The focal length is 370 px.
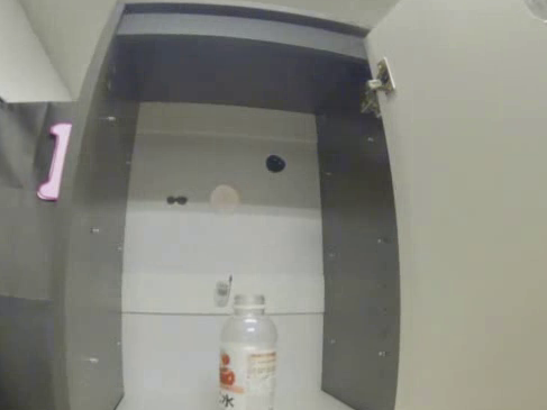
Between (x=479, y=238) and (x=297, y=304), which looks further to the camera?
(x=297, y=304)

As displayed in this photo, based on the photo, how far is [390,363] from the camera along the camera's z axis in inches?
15.79

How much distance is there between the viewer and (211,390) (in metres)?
0.54

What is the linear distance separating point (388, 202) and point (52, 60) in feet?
9.77

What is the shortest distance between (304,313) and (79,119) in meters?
0.52

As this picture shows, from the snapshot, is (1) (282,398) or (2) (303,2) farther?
(2) (303,2)

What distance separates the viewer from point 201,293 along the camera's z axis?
1.956 ft

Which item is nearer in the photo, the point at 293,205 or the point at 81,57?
the point at 293,205

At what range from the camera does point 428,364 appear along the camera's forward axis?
1.023 feet

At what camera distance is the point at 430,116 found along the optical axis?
1.183 ft

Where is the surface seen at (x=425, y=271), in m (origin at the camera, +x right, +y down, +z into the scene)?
(0.163, 0.074, 0.352)

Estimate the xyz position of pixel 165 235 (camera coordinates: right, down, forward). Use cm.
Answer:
(-19.1, 5.9, 61.4)

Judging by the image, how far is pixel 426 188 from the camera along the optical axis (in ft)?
1.21

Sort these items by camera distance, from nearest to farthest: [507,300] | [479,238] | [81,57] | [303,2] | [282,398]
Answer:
[507,300]
[479,238]
[282,398]
[303,2]
[81,57]

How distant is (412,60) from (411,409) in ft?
1.51

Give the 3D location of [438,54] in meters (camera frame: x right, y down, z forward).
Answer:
(0.186, -0.197, 0.340)

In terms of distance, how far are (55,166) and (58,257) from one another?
3.181ft

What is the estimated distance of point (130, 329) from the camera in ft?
1.79

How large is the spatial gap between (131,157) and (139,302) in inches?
12.20

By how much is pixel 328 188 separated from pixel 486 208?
1.300ft

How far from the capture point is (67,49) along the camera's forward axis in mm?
2228

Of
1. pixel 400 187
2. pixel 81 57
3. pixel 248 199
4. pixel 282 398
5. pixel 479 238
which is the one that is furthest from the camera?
pixel 81 57

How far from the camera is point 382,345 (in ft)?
1.40
